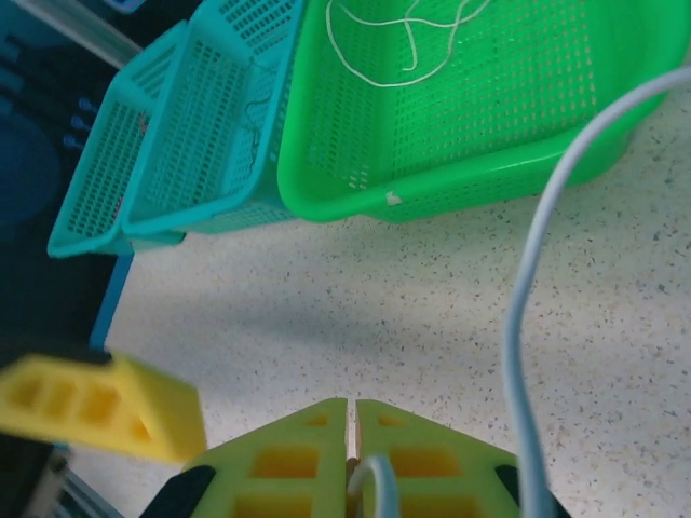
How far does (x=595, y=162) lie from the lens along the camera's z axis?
0.823 ft

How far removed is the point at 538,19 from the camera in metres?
0.345

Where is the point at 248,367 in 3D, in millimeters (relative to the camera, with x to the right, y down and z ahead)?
(-101, 107, 434)

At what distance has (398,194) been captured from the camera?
0.253 metres

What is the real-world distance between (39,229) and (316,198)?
592 mm

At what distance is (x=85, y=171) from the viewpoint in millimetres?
704

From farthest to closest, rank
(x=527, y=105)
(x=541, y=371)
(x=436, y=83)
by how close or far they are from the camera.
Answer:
(x=436, y=83), (x=527, y=105), (x=541, y=371)

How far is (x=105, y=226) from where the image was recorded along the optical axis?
2.342ft

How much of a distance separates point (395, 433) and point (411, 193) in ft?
0.630

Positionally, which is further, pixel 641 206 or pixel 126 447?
pixel 641 206

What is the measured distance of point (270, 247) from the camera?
1.566 ft

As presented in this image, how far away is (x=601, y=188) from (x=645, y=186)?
0.024 m

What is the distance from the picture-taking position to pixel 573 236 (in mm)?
277

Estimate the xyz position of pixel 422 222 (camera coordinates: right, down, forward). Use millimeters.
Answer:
(64, -34, 357)

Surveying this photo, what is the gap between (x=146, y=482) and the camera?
47.7cm

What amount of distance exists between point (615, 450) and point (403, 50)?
1.291ft

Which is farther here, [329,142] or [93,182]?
[93,182]

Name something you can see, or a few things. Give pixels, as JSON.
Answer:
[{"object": "pale wire", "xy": [514, 325]}]
